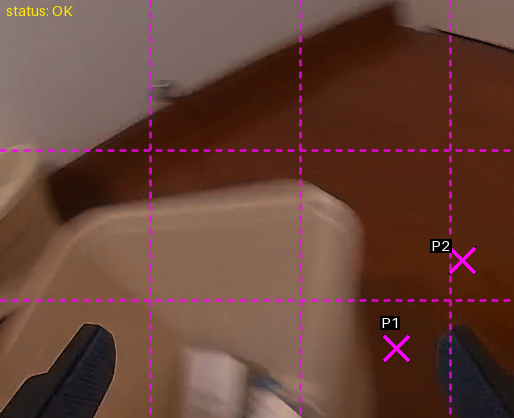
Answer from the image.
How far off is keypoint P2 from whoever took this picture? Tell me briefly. Looking through the camera, keypoint P2 is about 47.2 cm away.
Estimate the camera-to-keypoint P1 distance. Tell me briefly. Keypoint P1 lies at roughly 42.3 cm from the camera.
